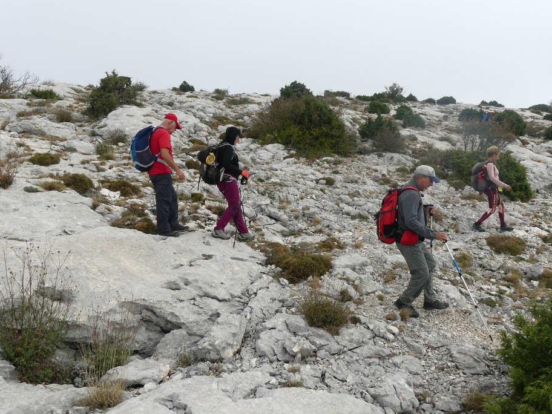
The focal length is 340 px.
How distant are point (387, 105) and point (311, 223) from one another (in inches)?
982

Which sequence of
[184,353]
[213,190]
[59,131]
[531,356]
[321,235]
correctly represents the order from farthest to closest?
[59,131], [213,190], [321,235], [184,353], [531,356]

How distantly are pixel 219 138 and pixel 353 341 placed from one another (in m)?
13.6

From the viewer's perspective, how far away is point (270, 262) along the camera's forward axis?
22.7 ft

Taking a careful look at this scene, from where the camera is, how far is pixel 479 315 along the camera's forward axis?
5.43 metres

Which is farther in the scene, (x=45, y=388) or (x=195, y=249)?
(x=195, y=249)

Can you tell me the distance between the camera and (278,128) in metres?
17.5

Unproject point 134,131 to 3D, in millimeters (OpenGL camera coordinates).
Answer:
(-6124, 3292, -14865)

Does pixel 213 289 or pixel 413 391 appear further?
pixel 213 289

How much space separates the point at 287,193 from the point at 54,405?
29.7 feet

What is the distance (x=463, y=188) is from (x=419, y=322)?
10329 millimetres

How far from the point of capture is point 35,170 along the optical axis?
9.60 metres

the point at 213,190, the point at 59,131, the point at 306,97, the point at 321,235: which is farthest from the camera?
the point at 306,97

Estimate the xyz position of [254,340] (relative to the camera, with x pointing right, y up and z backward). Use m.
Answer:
(-0.29, -1.85, -4.72)

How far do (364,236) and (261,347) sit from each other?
5.45 m

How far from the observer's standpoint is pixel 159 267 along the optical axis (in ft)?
19.1

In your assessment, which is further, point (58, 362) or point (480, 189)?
point (480, 189)

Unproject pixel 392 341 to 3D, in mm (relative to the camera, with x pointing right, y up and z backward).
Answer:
(1701, -1951, -4895)

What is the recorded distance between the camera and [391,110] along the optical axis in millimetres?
28827

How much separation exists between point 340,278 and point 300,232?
116 inches

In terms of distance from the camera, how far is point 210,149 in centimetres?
694

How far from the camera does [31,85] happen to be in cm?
2475

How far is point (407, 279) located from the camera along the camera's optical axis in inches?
271
